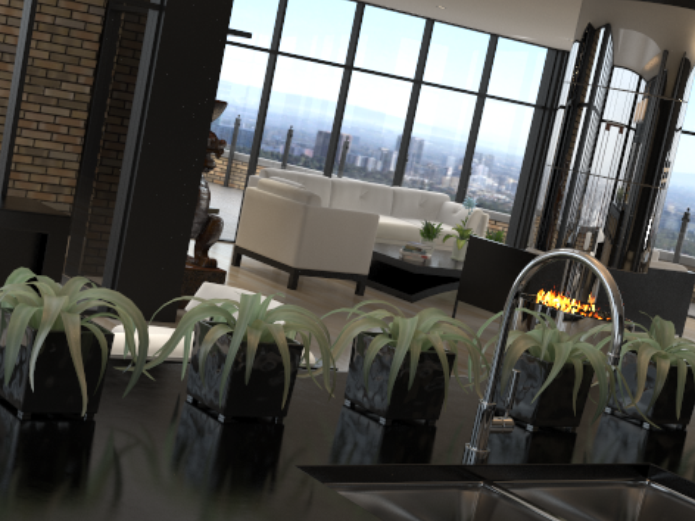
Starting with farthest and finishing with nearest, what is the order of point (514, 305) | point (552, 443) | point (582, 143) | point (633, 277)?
point (633, 277), point (582, 143), point (552, 443), point (514, 305)

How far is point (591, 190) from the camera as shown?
9042mm

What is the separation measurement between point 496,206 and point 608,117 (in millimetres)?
6904

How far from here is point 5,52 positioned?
25.3 ft

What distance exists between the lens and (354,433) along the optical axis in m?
2.41

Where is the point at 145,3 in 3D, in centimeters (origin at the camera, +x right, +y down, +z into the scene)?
(-127, -162, 813)

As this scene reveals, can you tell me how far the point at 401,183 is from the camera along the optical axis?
14845mm

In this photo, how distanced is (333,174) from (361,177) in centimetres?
39

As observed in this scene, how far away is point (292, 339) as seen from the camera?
2.41 metres

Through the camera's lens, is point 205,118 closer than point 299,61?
Yes

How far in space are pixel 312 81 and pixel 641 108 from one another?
558 centimetres

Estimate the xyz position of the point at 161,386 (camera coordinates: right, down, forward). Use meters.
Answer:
(-0.36, 0.24, 2.46)

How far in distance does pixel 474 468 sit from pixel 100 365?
711mm

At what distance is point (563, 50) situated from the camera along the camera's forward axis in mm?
15792

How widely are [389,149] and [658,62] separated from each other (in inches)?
239

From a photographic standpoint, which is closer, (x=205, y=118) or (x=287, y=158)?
(x=205, y=118)

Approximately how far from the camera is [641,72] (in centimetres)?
889

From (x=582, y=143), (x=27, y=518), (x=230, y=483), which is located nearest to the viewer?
(x=27, y=518)

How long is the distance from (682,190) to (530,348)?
12.8 metres

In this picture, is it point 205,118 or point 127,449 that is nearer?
point 127,449

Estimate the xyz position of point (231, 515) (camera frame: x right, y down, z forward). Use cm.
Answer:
(-16, 36, 181)

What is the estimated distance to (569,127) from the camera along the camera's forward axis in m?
9.19

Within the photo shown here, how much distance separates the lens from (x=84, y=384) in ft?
6.64
